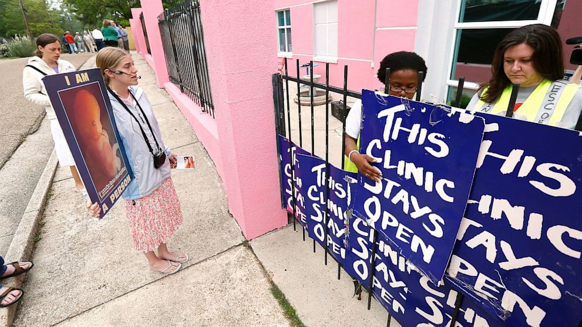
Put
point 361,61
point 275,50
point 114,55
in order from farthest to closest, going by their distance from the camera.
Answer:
point 361,61 → point 275,50 → point 114,55

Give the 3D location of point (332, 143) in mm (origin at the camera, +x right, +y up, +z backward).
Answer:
(667, 313, -4781)

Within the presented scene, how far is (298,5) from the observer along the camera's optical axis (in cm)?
852

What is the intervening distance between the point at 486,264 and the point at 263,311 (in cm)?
152

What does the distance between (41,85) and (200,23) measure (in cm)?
195

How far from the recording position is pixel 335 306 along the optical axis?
2137 mm

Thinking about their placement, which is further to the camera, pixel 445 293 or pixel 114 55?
pixel 114 55

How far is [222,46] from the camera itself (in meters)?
2.16

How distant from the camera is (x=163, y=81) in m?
8.59

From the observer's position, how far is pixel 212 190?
3.79 metres

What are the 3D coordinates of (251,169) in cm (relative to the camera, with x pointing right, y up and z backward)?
(-34, -5, -261)

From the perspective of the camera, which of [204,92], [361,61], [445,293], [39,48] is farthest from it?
[361,61]

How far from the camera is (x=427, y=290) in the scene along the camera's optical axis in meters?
1.55

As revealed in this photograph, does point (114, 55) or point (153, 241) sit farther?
point (153, 241)

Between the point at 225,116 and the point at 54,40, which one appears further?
the point at 54,40

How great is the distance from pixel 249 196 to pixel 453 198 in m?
1.80

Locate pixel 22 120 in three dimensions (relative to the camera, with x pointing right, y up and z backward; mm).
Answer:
(-6743, 1083, -7551)

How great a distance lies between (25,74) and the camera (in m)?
3.10

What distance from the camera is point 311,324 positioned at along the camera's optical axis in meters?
2.02

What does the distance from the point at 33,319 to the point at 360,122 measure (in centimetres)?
275

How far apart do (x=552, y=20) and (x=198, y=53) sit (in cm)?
450

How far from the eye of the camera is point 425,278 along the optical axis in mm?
1521

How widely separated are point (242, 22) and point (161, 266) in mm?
2056
